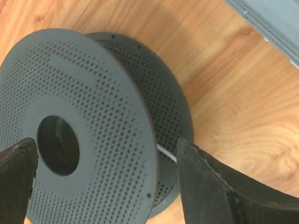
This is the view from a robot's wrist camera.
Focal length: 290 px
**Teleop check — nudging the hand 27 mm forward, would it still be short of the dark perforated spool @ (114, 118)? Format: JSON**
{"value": true}

